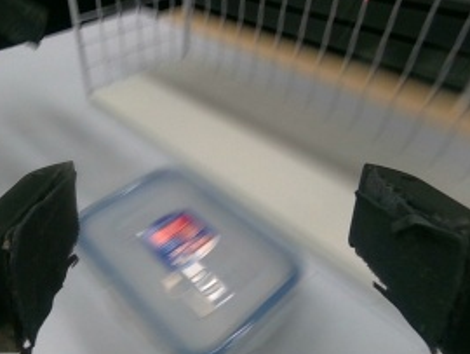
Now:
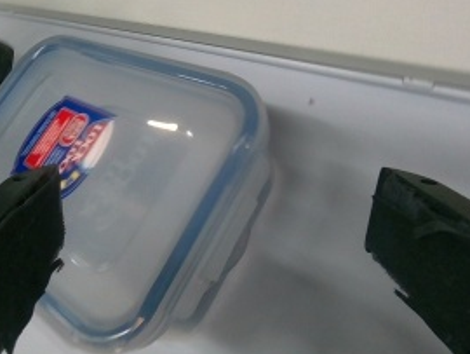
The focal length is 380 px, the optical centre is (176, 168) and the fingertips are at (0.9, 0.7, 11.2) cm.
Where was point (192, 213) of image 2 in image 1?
[255, 308]
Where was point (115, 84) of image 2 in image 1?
[219, 217]
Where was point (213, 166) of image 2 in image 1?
[270, 289]
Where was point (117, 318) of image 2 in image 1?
[202, 346]
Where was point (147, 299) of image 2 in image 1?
[222, 342]
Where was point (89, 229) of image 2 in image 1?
[192, 293]
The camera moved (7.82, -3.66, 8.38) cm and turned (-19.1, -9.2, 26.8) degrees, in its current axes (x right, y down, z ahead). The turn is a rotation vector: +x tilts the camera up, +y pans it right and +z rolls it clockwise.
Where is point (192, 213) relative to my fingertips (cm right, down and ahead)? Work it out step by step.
Match in image 1: (255, 308)
Lens distortion: small
Corrected for the turn = (255, 308) rotated by (19.1, 9.2, -26.8) degrees = (342, 119)
Shift in x = 342 − 192 = 150 px
Pixels from centre = 342 − 176 = 166 px
Depth = (focal length × move right − pixels from centre × move ahead) ÷ shift = (380 × 7.82 − 166 × 8.38) ÷ 150 = (2971.6 − 1391.08) ÷ 150 = 1580.52 ÷ 150 = 10.5 cm
Right of the camera = (x − centre x) × depth ÷ focal length = (192 − 176) × 10.5 ÷ 380 = 0.4 cm
Down from the camera = (y − centre y) × depth ÷ focal length = (213 − 168) × 10.5 ÷ 380 = 1.2 cm
Offset = (right, down, depth) − fingertips = (0.4, 1.2, 10.5) − (0.9, 0.7, 11.2) = (-0.5, 0.5, -0.7) cm
Would the fingertips close on that exact spot? yes
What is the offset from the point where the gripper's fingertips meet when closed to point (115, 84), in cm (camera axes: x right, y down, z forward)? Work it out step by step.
Match in image 1: (219, 217)
Lens distortion: small
Corrected for the turn = (219, 217) rotated by (19.1, 9.2, -26.8) degrees = (271, 52)
Shift in x = 271 − 115 = 156 px
Pixels from centre = 271 − 176 = 95 px
Depth = (focal length × move right − pixels from centre × move ahead) ÷ shift = (380 × 7.82 − 95 × 8.38) ÷ 156 = (2971.6 − 796.1) ÷ 156 = 2175.5 ÷ 156 = 13.9 cm
Right of the camera = (x − centre x) × depth ÷ focal length = (115 − 176) × 13.9 ÷ 380 = -2.2 cm
Down from the camera = (y − centre y) × depth ÷ focal length = (84 − 168) × 13.9 ÷ 380 = -3.1 cm
Offset = (right, down, depth) − fingertips = (-2.2, -3.1, 13.9) − (0.9, 0.7, 11.2) = (-3.1, -3.8, 2.7) cm
Would the fingertips close on that exact spot? no
